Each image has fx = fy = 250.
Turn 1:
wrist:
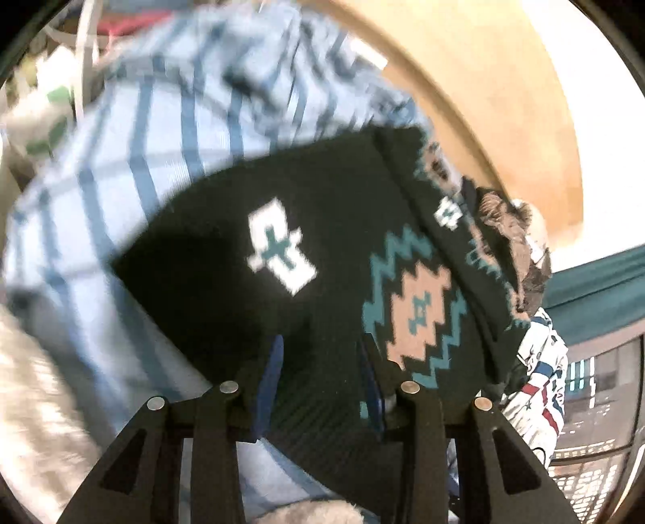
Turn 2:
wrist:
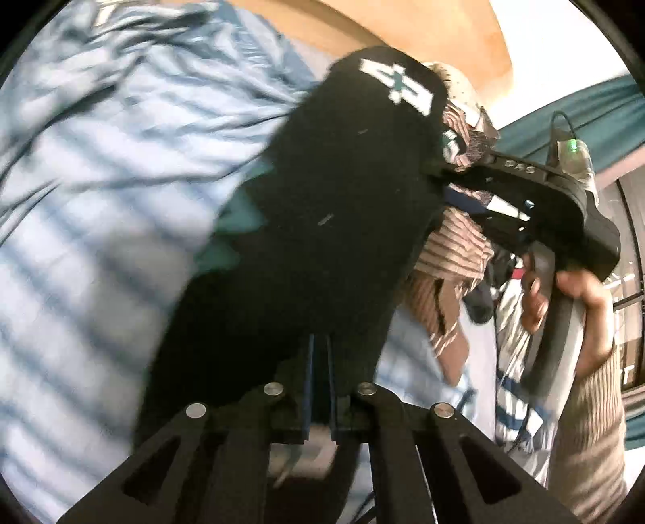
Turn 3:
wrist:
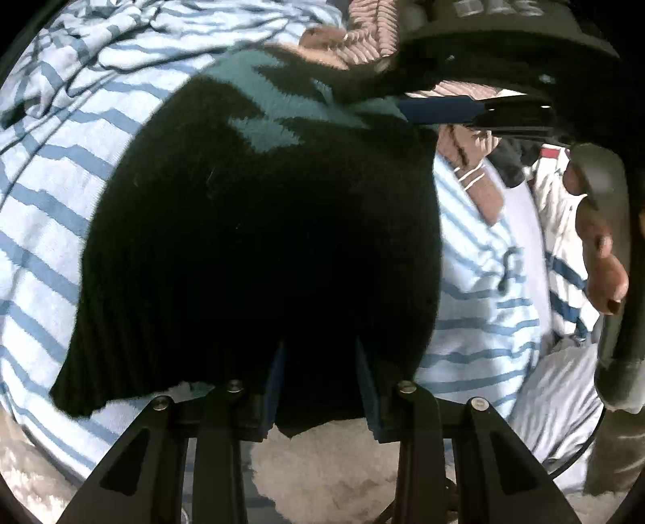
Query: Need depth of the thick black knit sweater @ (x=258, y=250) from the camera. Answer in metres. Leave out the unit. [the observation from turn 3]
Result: 0.136
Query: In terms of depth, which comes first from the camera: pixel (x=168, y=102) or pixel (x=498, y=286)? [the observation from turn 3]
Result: pixel (x=168, y=102)
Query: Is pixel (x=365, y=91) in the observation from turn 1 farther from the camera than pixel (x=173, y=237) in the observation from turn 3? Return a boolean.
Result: true
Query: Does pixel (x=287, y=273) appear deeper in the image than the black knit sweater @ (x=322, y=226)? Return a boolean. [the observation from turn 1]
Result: false
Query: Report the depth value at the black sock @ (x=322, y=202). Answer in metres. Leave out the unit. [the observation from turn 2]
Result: 0.149
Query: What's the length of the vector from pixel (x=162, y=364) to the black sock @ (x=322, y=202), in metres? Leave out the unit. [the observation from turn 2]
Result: 0.132
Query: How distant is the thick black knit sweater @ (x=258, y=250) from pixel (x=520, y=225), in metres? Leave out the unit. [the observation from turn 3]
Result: 0.484
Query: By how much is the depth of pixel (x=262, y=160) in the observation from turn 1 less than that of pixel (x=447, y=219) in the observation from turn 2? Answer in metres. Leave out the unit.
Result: 0.065
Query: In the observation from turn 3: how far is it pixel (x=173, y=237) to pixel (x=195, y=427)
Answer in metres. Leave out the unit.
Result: 0.101
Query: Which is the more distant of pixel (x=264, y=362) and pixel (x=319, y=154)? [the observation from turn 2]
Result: pixel (x=319, y=154)
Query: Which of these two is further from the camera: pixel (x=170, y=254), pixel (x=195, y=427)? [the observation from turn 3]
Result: pixel (x=170, y=254)
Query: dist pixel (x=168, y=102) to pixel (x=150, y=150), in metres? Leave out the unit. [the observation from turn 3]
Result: 0.048
